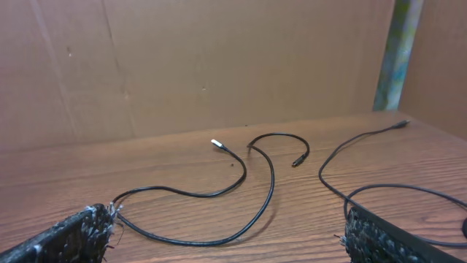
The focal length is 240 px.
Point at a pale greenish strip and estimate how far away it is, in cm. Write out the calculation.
Position in the image: (398, 50)
Endpoints: (384, 52), (409, 57)
Apparent span = √((409 − 384)² + (57 − 52)²) = 25 px
True span ≈ 6.5 cm
Depth = focal length × true span ÷ apparent span = 240 × 6.5 ÷ 25 = 62.4 cm
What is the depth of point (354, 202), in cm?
34.7
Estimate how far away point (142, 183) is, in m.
0.435
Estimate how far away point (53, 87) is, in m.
0.557
